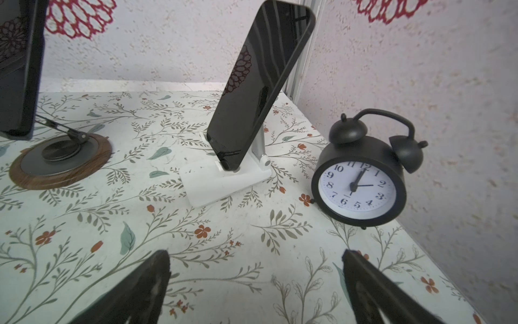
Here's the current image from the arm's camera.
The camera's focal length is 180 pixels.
**Is the clock more or less of a hazard to an arm working on the left side of the view than to one on the right?
Options: more | less**
less

**If x were measured leftward from the right edge, which of the clock and the image centre would have the higher x, the centre or the object?
Options: the object | the centre**
the centre

